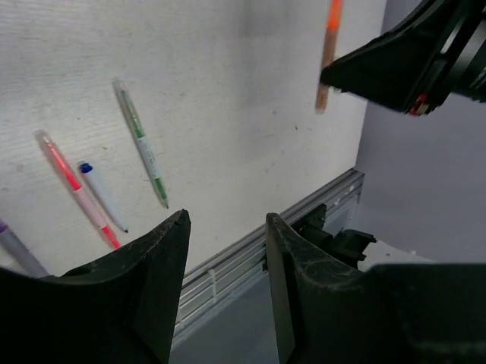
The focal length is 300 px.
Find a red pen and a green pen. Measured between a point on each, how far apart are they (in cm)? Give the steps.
Red pen: at (55, 155), depth ≈ 23.4 cm
Green pen: at (127, 106), depth ≈ 26.4 cm
Offset in the image plane ≈ 6.6 cm
Depth offset = 26.4 − 23.4 = 3.0 cm
Distance = √(offset in the image plane² + depth offset²) = √(6.6² + 3.0²) = 7.2 cm
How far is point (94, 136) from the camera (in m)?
0.26
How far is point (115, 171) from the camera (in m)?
0.28
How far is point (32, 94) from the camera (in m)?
0.21
